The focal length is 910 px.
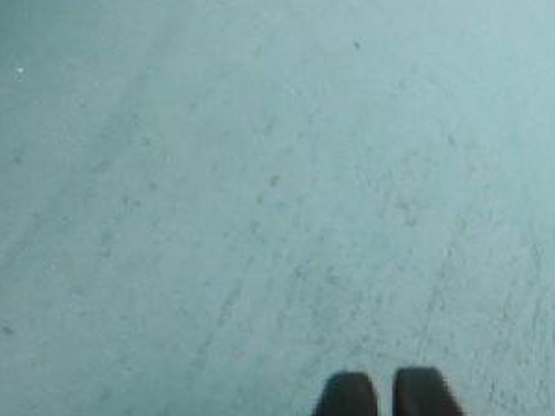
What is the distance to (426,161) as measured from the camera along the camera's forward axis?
416 millimetres

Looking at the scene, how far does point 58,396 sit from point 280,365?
84mm

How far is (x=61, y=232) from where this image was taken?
0.966ft

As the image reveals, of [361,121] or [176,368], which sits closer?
[176,368]

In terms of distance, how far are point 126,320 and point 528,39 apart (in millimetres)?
304

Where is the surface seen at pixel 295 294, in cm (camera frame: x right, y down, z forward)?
(0.7, 3.3, 34.7)

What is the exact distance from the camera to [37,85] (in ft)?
0.991

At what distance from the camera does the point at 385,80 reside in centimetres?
41.1

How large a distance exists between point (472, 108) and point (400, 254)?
0.103 meters

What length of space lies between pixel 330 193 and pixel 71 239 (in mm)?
115

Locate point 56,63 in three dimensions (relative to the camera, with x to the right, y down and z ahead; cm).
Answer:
(-7.1, -4.7, 30.8)

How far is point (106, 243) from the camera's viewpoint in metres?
0.303

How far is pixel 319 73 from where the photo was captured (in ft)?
1.263

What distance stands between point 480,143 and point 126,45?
0.195 m

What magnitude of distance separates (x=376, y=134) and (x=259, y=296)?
0.337 ft

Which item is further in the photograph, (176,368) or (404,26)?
(404,26)

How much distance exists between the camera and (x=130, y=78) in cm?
32.5

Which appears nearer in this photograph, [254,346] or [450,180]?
[254,346]

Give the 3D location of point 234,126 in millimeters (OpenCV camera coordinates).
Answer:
(-16, -31, 349)

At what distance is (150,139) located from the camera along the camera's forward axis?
32.3 cm

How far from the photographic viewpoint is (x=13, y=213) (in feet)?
0.938
